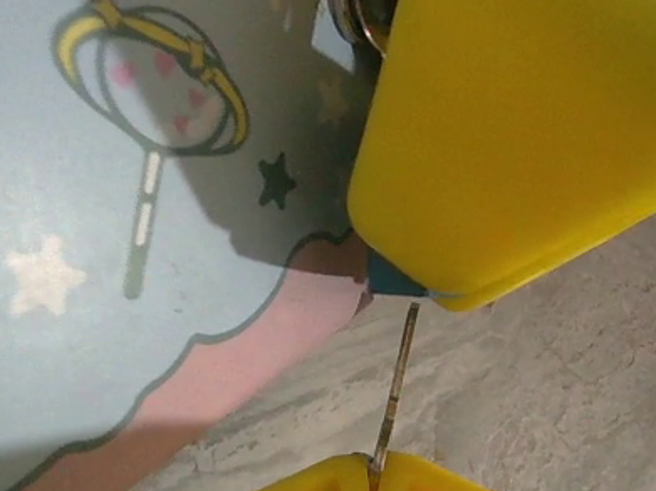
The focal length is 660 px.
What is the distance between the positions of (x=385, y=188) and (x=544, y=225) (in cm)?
1.6

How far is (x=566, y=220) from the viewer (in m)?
0.057

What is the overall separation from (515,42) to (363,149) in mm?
18

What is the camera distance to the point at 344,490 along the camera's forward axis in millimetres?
80

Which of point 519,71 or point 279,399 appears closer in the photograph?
point 519,71

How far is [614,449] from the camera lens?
227 mm

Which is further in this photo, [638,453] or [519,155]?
[638,453]

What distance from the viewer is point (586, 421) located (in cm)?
22.8

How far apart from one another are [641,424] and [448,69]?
22.7 centimetres

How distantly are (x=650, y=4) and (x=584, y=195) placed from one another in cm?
1.6

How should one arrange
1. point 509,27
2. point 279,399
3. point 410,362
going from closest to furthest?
point 509,27 → point 279,399 → point 410,362

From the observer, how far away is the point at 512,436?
0.211 meters

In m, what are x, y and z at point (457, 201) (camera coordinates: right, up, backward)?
(0.012, 0.004, -0.061)

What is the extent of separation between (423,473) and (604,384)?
0.610 feet

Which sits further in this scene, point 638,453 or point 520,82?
point 638,453

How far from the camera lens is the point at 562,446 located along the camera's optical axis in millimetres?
218

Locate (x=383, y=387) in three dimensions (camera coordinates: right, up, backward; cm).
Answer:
(1.7, -4.4, -20.2)

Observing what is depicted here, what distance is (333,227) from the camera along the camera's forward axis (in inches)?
3.09

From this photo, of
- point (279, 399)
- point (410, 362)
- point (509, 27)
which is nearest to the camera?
point (509, 27)

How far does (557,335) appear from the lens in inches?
9.73

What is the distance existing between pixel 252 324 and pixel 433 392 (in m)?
0.149

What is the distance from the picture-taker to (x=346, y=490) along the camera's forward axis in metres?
0.080

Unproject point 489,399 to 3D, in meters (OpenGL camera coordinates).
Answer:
(0.054, -0.051, -0.216)
